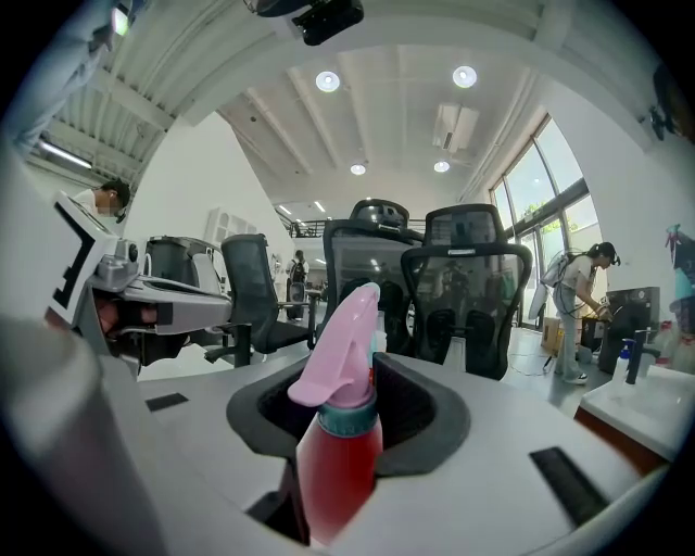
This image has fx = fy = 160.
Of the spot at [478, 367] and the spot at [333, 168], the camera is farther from the spot at [333, 168].
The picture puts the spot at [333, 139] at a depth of 4.33 meters.
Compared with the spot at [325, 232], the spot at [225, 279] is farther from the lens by 1.43 meters.
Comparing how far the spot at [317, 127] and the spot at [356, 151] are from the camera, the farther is the spot at [356, 151].
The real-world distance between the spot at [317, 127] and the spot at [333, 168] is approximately 1.64 meters.
